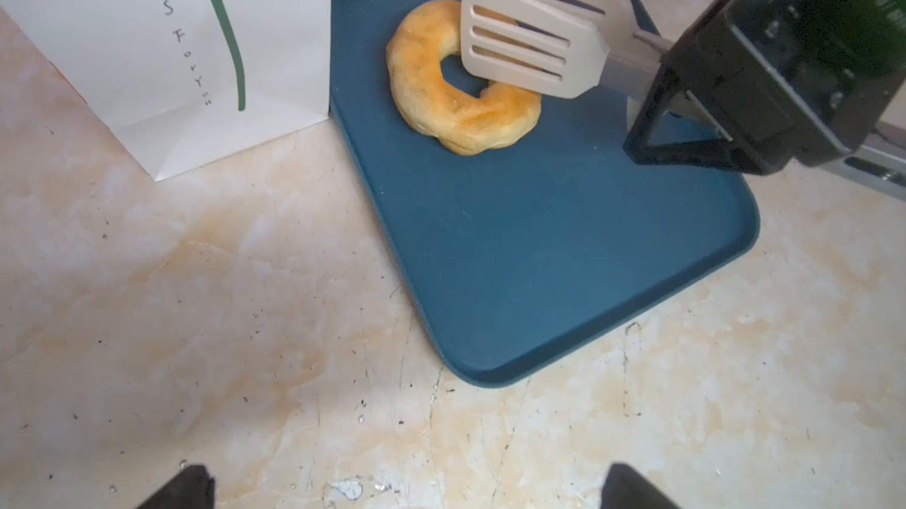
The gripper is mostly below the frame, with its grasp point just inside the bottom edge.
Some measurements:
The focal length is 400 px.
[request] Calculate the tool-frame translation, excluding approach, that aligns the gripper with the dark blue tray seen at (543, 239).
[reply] right 9.3 cm, down 2.1 cm
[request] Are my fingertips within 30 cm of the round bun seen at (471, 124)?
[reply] yep
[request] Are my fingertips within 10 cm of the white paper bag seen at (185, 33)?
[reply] nope
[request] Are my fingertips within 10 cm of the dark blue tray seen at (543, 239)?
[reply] nope
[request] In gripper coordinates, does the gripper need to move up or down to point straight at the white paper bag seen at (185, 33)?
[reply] up
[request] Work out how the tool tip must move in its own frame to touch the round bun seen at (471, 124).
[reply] right 4.2 cm, up 4.6 cm, forward 19.2 cm
